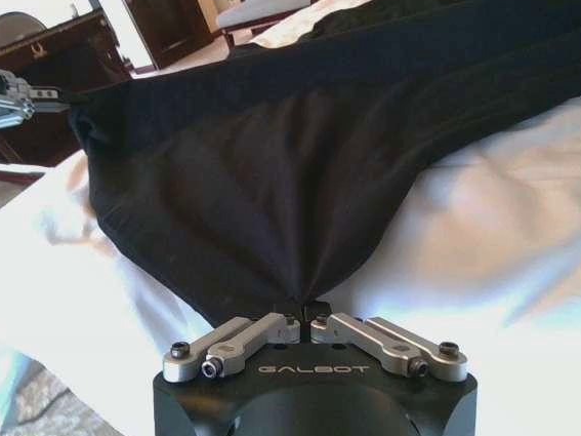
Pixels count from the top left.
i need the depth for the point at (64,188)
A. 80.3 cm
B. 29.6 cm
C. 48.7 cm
C. 48.7 cm
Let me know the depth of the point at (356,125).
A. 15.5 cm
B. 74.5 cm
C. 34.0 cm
C. 34.0 cm
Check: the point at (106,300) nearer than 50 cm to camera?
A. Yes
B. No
A. Yes
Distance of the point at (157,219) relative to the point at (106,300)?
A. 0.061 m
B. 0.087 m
B. 0.087 m
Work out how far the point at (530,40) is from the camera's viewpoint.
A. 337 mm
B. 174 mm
A. 337 mm
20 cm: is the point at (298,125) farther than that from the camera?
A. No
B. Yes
B. Yes
